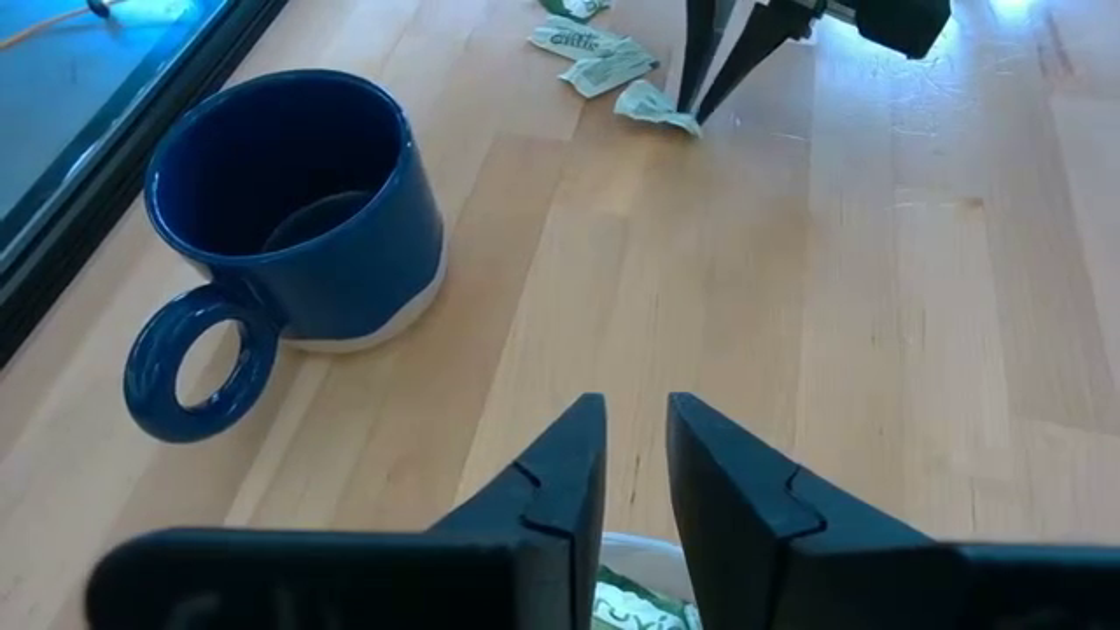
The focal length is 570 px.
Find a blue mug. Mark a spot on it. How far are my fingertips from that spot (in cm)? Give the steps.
Where the fingertips would meet: at (617, 419), depth ≈ 11.0 cm
Blue mug: at (289, 200), depth ≈ 29.1 cm
Ahead = object depth − fingertip depth = 29.1 − 11.0 = 18.1 cm
Right of the fingertips ≈ -15.2 cm
Down from the fingertips ≈ -8.1 cm
Total distance = √(ahead² + right² + down²) = √(18.1² + (-15.2)² + (-8.1)²) = 25.0 cm
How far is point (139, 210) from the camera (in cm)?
33.3
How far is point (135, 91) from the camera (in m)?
0.365
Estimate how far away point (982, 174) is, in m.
0.330
